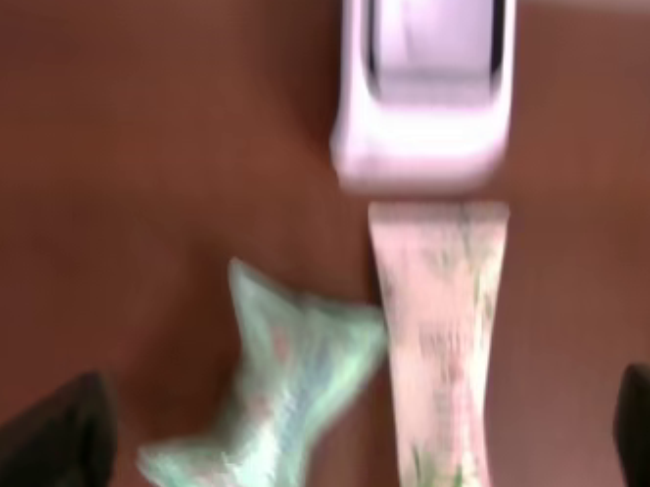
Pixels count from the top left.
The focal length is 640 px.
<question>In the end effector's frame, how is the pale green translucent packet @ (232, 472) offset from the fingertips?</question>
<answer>left 6.1 centimeters; down 16.8 centimeters; forward 12.4 centimeters</answer>
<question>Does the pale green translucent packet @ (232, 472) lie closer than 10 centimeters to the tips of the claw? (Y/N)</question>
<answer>N</answer>
